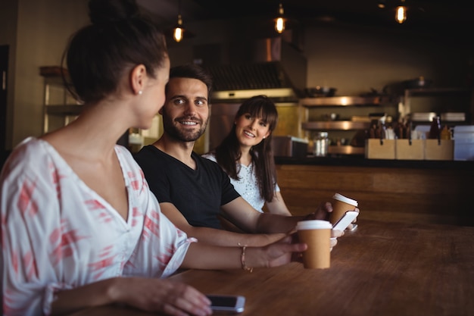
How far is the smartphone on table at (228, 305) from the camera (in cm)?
91.8
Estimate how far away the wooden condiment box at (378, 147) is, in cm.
389.1
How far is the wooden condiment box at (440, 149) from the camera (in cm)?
378.5
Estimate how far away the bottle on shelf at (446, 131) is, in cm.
395.3
